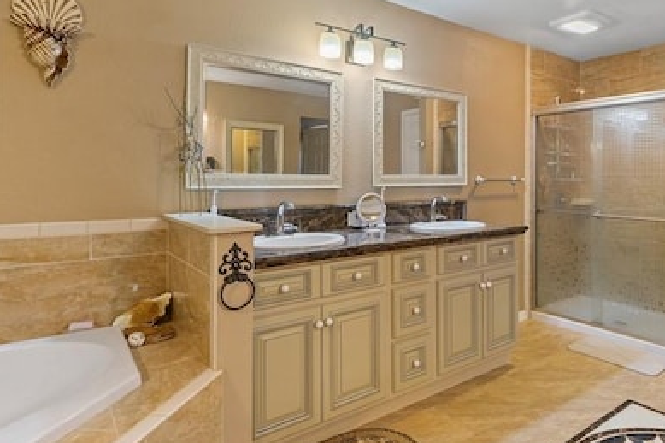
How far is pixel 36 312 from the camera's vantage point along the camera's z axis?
2038 millimetres

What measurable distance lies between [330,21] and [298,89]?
47 cm

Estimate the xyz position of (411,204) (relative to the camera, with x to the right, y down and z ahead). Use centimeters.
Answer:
(54, -12, 299)

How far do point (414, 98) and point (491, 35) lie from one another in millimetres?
987

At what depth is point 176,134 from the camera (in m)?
2.24

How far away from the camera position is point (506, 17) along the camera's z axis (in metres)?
2.91

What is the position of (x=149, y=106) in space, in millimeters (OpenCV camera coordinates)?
(-798, -526, 2165)

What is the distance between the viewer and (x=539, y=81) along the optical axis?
3.61 m

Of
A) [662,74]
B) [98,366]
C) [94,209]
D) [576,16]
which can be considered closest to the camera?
[98,366]

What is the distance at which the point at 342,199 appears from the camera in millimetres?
2714

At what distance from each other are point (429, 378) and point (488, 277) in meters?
0.65

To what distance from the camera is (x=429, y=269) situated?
92.7 inches

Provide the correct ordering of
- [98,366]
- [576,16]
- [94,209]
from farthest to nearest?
[576,16] → [94,209] → [98,366]

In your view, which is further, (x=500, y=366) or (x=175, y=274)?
(x=500, y=366)

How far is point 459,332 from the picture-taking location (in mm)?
2518

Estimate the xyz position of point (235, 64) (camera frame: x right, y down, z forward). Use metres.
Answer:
(-0.47, -0.79, 2.32)

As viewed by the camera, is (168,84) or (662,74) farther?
(662,74)

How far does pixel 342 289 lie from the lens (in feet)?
6.83

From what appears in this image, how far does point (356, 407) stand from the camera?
85.7 inches

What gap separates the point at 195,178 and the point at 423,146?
4.90 ft

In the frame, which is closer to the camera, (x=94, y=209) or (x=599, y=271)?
(x=94, y=209)

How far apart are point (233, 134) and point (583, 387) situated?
7.79ft

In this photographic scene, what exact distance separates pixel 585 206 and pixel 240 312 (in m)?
2.92
